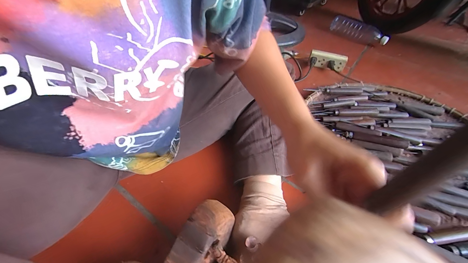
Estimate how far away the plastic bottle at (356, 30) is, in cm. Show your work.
Opposite edges: (332, 20), (386, 43)
Physical span ≈ 28.4 cm
Apparent span = sqrt((386 - 332)^2 + (43 - 20)^2) = 59 px
Focal length ≈ 200 px
Depth = focal length * physical span / apparent span = 200 * 28.4 / 59 = 96.3 cm
